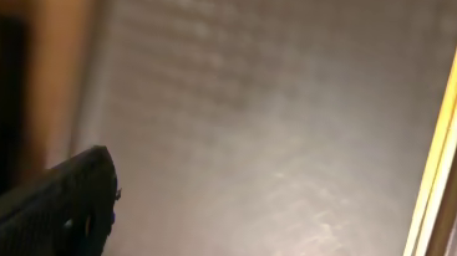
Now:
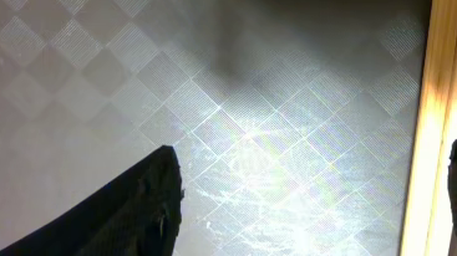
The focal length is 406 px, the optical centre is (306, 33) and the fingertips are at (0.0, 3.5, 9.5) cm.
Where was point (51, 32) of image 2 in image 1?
[301, 0]
